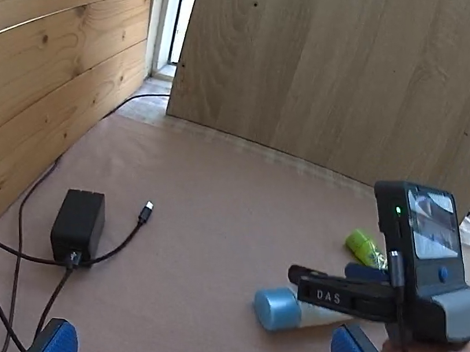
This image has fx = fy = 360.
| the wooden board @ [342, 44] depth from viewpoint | 43.4cm. |
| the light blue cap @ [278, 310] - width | 3.9cm. |
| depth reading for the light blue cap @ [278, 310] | 29.3cm. |
